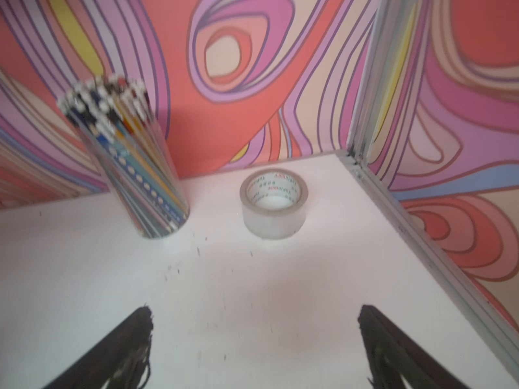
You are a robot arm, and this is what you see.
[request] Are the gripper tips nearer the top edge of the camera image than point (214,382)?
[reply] Yes.
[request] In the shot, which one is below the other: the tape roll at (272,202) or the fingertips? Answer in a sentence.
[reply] In the shot, the fingertips are below the tape roll at (272,202).
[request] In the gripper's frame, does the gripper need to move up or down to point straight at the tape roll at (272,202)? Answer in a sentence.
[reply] To aim directly at the tape roll at (272,202), the end effector must shift, in its own frame, down.
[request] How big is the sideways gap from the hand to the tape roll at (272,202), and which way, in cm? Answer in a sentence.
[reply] Relative to the jaws, the side-to-side position of the tape roll at (272,202) is 2.4 centimetres right.
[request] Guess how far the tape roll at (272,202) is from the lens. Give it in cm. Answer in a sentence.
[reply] In this image, the depth of the tape roll at (272,202) is roughly 36.2 centimetres.
